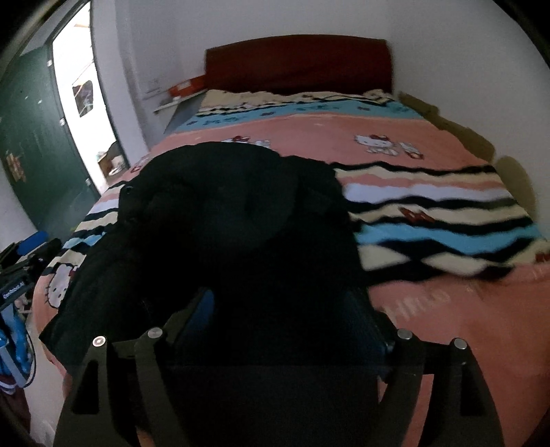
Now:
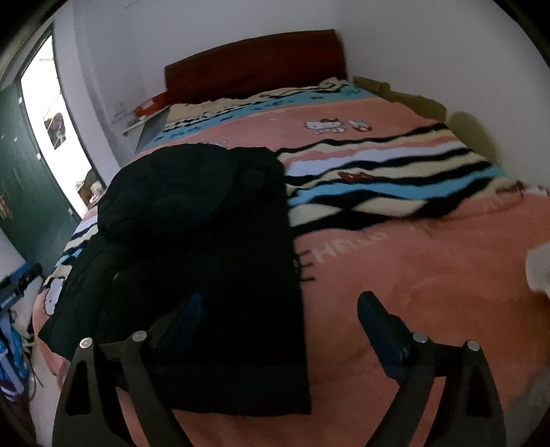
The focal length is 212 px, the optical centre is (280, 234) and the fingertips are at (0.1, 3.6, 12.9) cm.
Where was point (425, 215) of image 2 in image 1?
[481, 276]
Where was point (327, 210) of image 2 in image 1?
[395, 257]
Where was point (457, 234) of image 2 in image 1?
[504, 300]
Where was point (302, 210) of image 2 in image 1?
[371, 252]
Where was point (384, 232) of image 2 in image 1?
[446, 292]
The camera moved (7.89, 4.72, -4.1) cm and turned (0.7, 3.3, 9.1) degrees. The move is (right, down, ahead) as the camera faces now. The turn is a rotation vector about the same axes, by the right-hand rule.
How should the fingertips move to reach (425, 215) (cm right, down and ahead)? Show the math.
Same point in image 1: (481, 276)
Lens distortion: too large to triangulate
Depth: about 25.8 cm
Right of the camera: about 21.2 cm
Down from the camera: about -2.8 cm
From the fingertips = (right, down, depth) - fingertips = (21.2, -2.8, 25.8) - (0.1, 3.6, 12.9) = (21.1, -6.4, 12.9) cm
Is that point where the fingertips would close? no
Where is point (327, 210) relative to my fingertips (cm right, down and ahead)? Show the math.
Same point in image 1: (395, 257)
Lens distortion: too large to triangulate
Depth: about 31.4 cm
Right of the camera = (x - centre x) * depth / focal length = (327 - 280) * 31.4 / 212 = 7.0 cm
Down from the camera = (y - centre y) * depth / focal length = (210 - 234) * 31.4 / 212 = -3.6 cm
From the fingertips = (right, down, depth) - fingertips = (7.0, -3.6, 31.4) - (0.1, 3.6, 12.9) = (6.9, -7.2, 18.5) cm
Is that point where the fingertips would close? no
